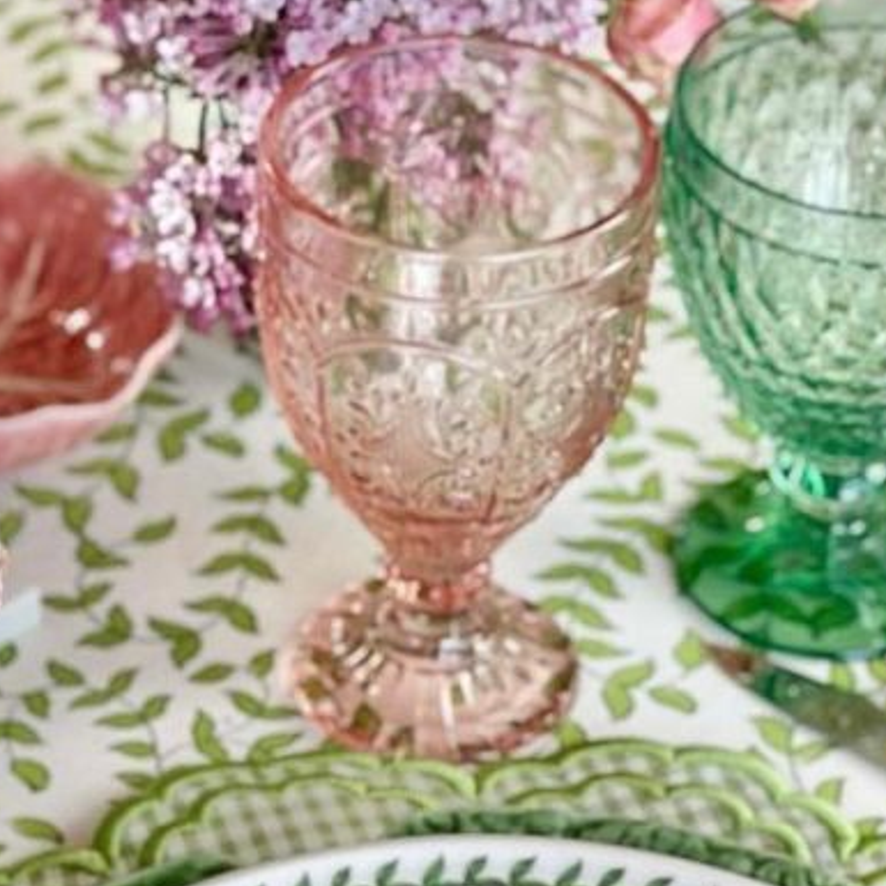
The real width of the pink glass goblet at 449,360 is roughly 76 millimeters.
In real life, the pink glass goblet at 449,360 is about 148 millimeters long.
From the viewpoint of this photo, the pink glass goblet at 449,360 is 837 millimeters away.
